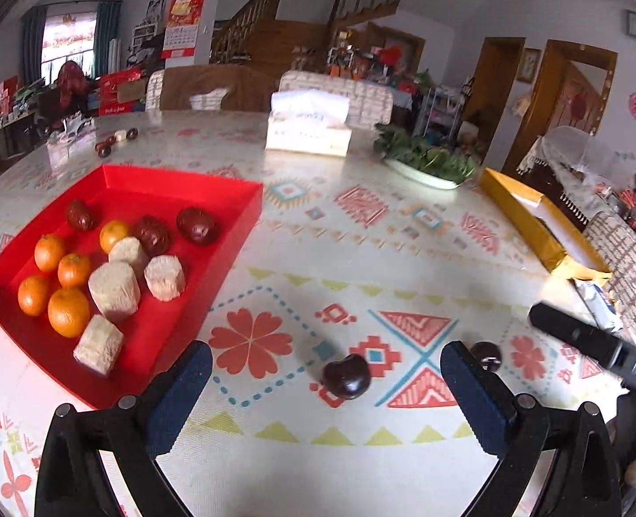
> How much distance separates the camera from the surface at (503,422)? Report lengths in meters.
about 0.052 m
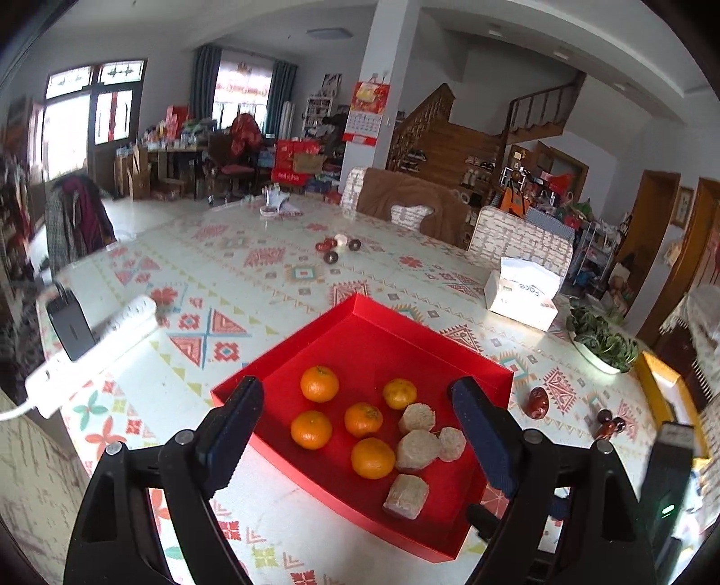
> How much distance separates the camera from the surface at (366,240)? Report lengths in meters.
about 0.640 m
